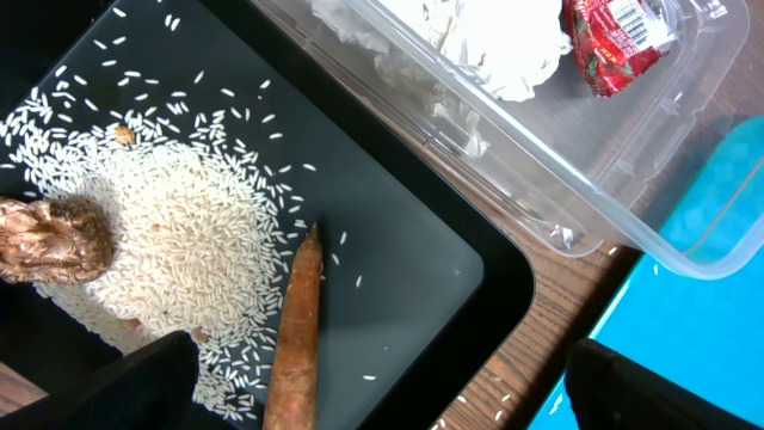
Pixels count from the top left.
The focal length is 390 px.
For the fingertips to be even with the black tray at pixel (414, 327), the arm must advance 10.5 centimetres.
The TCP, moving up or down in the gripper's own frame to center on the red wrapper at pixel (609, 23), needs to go 7.4 centimetres up.
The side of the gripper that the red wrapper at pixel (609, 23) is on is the right.
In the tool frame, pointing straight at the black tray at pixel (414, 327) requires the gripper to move down.
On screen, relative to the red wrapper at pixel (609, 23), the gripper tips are lower.
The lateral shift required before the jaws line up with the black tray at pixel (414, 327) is 1.9 centimetres right.
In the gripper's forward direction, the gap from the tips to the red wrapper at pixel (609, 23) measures 16.6 centimetres.
